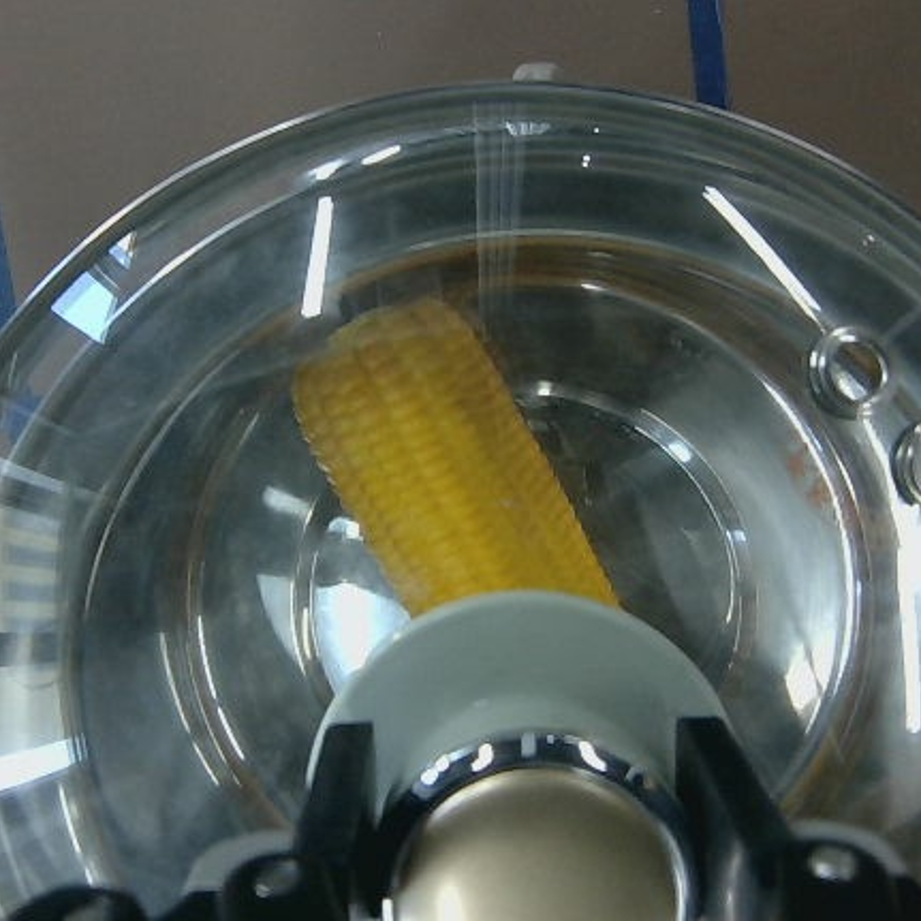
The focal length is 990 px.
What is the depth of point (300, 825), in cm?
12.4
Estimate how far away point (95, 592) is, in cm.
22.3
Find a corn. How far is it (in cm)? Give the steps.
Pixel: (413, 428)
Opposite edges: (361, 529), (532, 436)
Apparent span = sqrt((532 - 361)^2 + (529 - 436)^2) = 195 px
True span: about 4.9 cm
Distance = focal length * true span / apparent span = 990 * 4.9 / 195 = 24.9 cm
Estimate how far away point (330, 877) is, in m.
0.11
